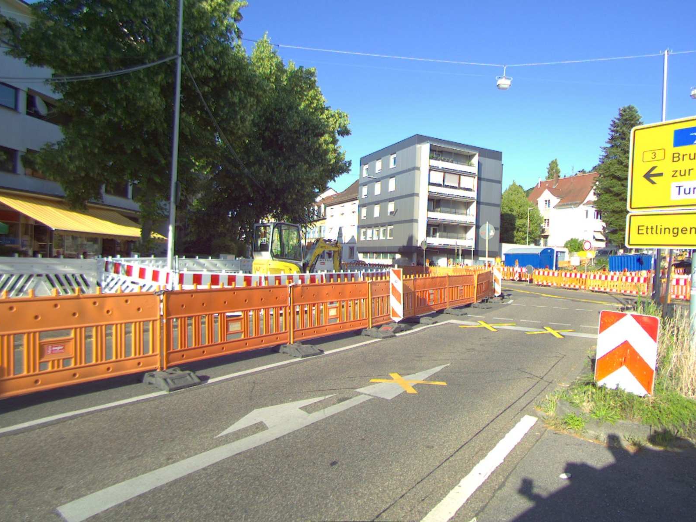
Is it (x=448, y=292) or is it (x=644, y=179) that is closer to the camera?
(x=644, y=179)

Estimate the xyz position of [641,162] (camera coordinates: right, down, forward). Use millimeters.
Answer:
(4272, -1387, 6103)

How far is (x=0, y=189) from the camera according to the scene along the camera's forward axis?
60.6 feet

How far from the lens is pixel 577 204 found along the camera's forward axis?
64.4 meters

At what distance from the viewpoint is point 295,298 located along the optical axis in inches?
282

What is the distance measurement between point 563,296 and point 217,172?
14790mm

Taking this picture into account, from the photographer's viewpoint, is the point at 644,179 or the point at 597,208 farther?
the point at 597,208

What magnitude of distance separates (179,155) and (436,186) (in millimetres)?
37203

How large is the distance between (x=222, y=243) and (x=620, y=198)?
27.7 m

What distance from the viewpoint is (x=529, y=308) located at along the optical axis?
1276cm

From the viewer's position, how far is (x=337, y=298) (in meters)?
8.01

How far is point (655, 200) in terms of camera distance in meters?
5.94

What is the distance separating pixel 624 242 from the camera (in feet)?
20.3

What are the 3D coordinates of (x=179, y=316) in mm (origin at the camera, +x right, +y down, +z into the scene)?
(-2133, 681, 5522)

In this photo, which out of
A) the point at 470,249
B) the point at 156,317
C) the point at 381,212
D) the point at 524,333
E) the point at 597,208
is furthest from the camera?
the point at 597,208

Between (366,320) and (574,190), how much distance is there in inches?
2706

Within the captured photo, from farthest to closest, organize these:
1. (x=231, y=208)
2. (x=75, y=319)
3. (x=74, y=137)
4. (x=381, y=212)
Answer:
(x=381, y=212) > (x=231, y=208) > (x=74, y=137) > (x=75, y=319)

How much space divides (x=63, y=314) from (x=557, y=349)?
6.94m

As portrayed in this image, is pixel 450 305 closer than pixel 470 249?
Yes

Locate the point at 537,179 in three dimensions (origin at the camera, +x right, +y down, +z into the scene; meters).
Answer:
(33.79, -14.03, 75.49)

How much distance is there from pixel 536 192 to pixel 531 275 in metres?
48.3

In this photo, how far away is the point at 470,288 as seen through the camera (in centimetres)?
1404

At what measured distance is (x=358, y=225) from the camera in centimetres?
5782
